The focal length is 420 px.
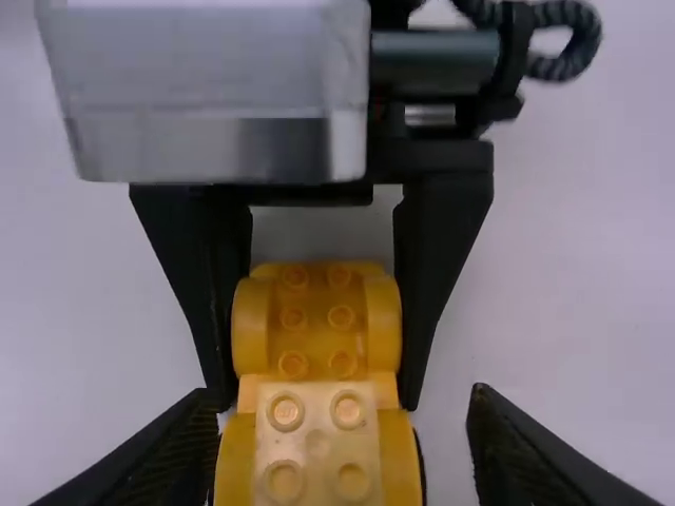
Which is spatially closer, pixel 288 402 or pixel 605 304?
pixel 288 402

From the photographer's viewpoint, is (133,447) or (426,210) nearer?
(133,447)

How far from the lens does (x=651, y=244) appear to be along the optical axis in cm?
18.6

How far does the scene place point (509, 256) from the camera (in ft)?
0.60

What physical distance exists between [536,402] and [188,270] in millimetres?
129

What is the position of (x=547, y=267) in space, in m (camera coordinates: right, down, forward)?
(0.091, 0.004, 0.179)

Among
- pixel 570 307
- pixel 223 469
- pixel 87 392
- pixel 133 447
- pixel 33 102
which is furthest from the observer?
pixel 33 102

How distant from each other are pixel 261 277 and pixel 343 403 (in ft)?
0.16

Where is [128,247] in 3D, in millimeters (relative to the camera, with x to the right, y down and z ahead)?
(-93, -5, 181)

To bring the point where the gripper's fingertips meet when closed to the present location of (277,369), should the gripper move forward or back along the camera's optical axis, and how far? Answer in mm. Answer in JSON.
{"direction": "forward", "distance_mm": 26}

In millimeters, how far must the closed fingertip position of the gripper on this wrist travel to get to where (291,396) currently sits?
20

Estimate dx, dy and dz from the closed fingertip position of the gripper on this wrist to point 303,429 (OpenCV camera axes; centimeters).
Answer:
(-1.0, 1.0, 1.2)

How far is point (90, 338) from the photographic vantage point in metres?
0.16

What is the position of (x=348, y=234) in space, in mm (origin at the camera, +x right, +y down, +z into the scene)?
(4, -10, 186)

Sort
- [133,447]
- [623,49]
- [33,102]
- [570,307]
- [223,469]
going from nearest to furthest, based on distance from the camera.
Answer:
[133,447]
[223,469]
[570,307]
[33,102]
[623,49]

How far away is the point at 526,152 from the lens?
0.704ft

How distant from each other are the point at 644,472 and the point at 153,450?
157mm

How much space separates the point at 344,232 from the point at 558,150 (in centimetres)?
12.5

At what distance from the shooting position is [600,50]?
263 mm

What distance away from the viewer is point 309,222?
0.19 metres

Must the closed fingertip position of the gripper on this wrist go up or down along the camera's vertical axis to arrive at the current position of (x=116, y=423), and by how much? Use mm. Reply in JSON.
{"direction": "down", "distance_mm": 23}

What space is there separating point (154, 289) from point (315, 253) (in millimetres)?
69

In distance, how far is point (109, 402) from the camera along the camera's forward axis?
147mm

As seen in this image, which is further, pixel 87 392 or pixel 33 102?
pixel 33 102

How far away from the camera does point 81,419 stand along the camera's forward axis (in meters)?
0.14

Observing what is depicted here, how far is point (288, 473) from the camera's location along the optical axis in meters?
0.10

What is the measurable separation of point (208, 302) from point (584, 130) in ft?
0.71
